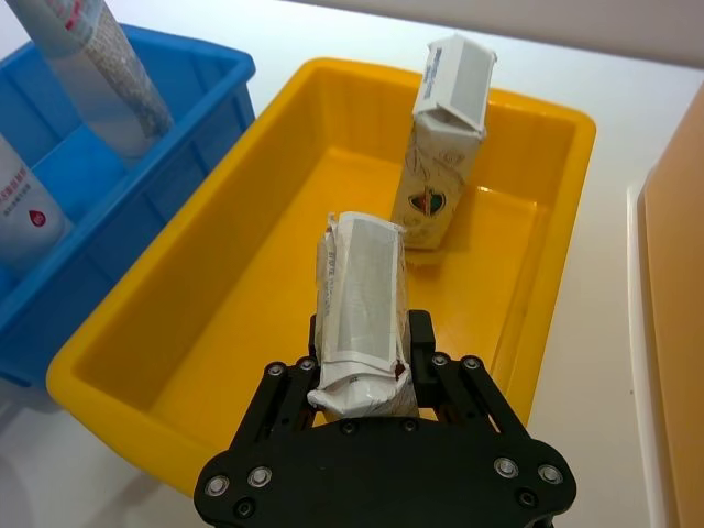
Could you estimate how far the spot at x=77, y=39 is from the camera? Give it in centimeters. The spot at x=77, y=39 sits about 22.2 cm away.
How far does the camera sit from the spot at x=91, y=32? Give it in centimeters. Close to 22.8 cm.
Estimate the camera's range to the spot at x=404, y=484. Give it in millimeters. The camera is 100 mm from the spot at x=404, y=484.
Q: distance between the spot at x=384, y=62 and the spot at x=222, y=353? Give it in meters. About 0.295 m apart.
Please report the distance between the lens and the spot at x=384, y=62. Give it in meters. 0.392 m or so.
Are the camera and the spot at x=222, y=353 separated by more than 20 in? no
